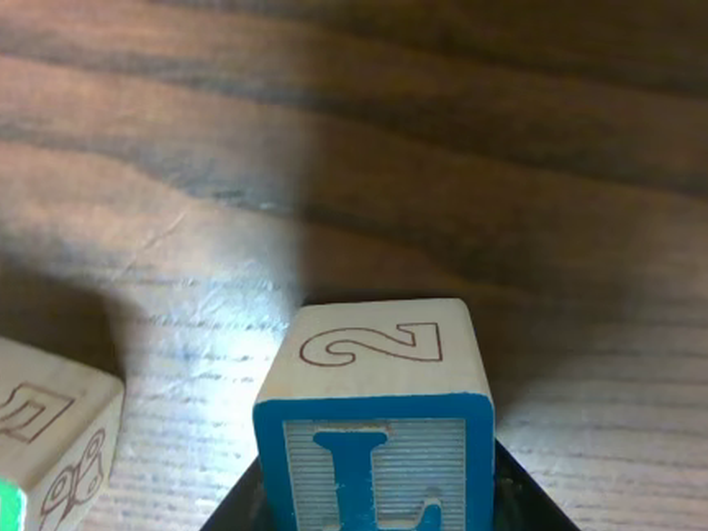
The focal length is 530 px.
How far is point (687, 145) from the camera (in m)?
0.080
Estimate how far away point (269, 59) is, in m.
0.081
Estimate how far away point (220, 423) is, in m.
0.106
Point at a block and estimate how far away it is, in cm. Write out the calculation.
Location: (374, 417)
Opposite edges: (258, 440), (494, 436)
Size in the image = √((494 − 258)² + (440 − 436)²) = 236 px
Actual size ≈ 3.1 cm
Distance = focal length × actual size ÷ size in the image = 530 × 3.1 ÷ 236 = 7.0 cm
